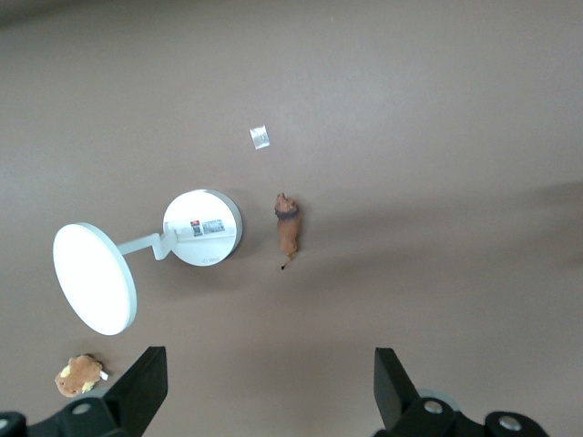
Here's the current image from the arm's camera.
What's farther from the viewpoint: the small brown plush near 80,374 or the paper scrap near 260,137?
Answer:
the small brown plush
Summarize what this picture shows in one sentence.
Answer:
An open black gripper is over a plain surface with a white two-disc object, two small brown animal-like toys and a little pale scrap.
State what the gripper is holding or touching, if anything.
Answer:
Nothing; the gripper is open and empty.
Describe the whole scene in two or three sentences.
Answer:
A white object made of two round discs joined by an arm lies on a plain grey-beige surface, with a small silvery-white scrap above it. A small brown animal figure with a dark band around its neck lies to the right, and a brown plush-like toy with yellowish patches sits at the lower left. Two black gripper fingers reach in from the bottom edge.
